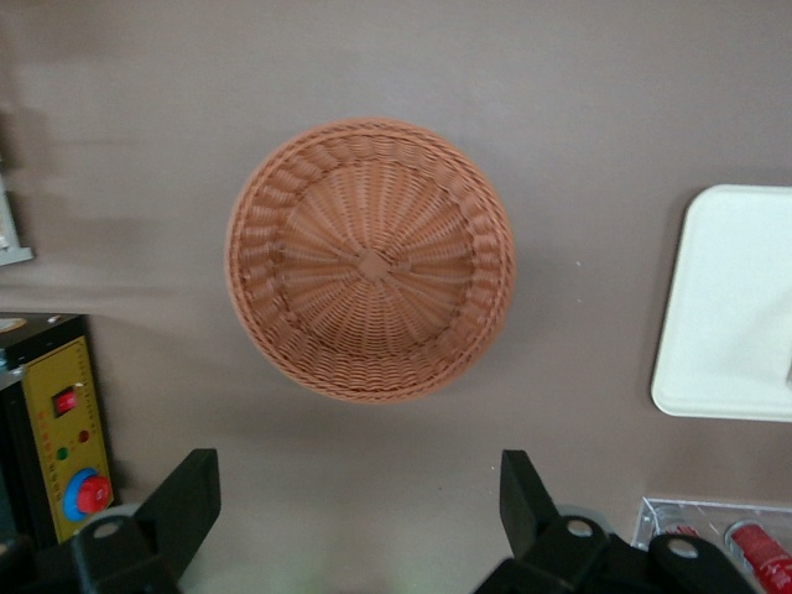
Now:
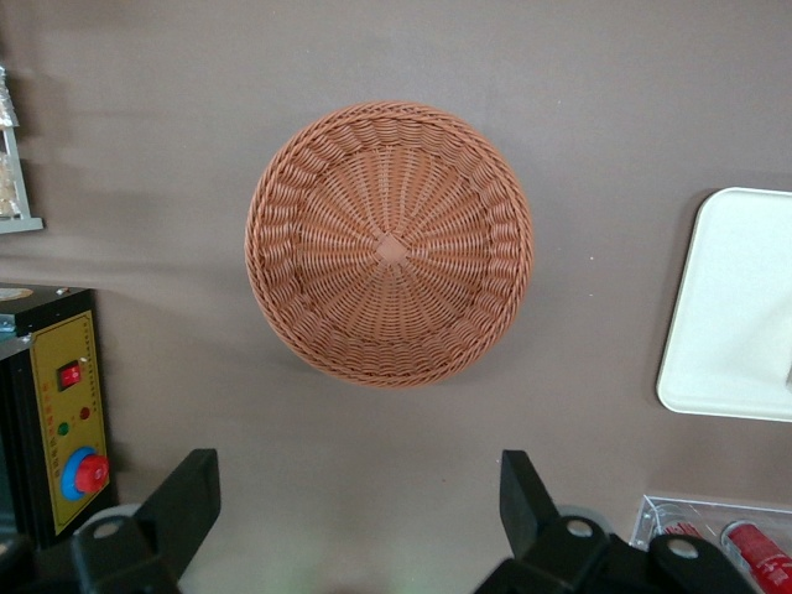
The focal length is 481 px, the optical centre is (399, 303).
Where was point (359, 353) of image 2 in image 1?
[347, 368]
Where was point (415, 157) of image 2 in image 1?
[392, 171]
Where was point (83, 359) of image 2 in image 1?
[79, 384]
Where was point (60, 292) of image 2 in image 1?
[51, 321]
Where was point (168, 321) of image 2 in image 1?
[160, 342]
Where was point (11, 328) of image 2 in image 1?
[3, 362]
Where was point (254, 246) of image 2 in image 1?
[234, 269]
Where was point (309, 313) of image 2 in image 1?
[296, 331]
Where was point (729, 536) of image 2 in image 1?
[732, 536]
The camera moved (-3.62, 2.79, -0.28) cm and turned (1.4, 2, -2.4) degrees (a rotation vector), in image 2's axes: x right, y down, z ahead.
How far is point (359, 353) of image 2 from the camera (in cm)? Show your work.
Same point in image 1: (347, 368)
Lens distortion: small
With the camera's turn undone = (347, 368) rotated by (-1.4, -2, 2.4) degrees = (327, 378)
Shift in x = 327 − 359 = -32 px
Pixels from centre = 327 − 399 = -72 px
Depth = (focal length × move right − pixels from centre × move ahead) / shift = (481 × (-3.62) − (-72) × (-0.28)) / (-32) = (-1741.22 − 20.16) / (-32) = -1761.38 / (-32) = 55.0 cm
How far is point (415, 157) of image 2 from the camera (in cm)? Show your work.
Same point in image 1: (392, 171)
Lens distortion: small
With the camera's turn undone = (392, 171) rotated by (-1.4, -2, 2.4) degrees = (381, 183)
Shift in x = 381 − 415 = -34 px
Pixels from centre = 381 − 399 = -18 px
Depth = (focal length × move right − pixels from centre × move ahead) / shift = (481 × (-3.62) − (-18) × (-0.28)) / (-34) = (-1741.22 − 5.04) / (-34) = -1746.26 / (-34) = 51.4 cm
